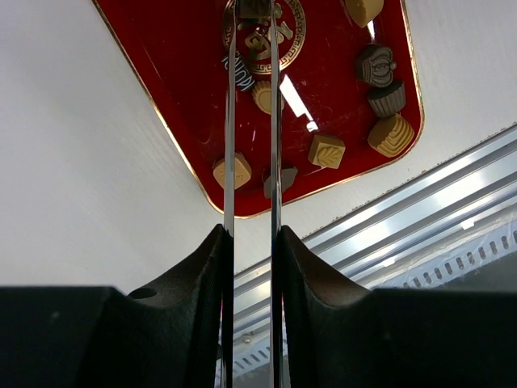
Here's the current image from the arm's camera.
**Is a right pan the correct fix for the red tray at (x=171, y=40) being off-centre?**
No.

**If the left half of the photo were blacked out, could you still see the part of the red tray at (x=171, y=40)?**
No.

